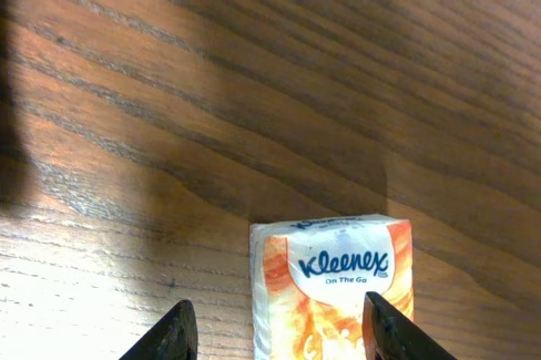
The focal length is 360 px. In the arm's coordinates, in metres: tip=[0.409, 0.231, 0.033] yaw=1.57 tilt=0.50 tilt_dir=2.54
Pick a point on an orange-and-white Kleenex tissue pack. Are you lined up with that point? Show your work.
Orange-and-white Kleenex tissue pack: pixel (326, 259)
Spot straight below the gripper: (248, 301)
Gap right in the picture ~ 0.022 m
Gap up in the picture ~ 0.015 m
Picture right, in the arm's axes = (cos(yaw), sin(yaw)) = (cos(1.57), sin(1.57)) = (0.001, 1.000)
Picture up, in the arm's axes = (-sin(yaw), cos(yaw)) = (-1.000, 0.001)
Move = gap right * picture right + gap up * picture up = 0.022 * (0.001, 1.000) + 0.015 * (-1.000, 0.001) = (-0.015, 0.022) m
Goal = tip + move = (0.409, 0.231) + (-0.015, 0.022) = (0.394, 0.253) m
Distance to move = sqrt((-0.015)**2 + 0.022**2) = 0.027 m
Lined up (within 0.02 m)? 0.027 >= 0.02, so no
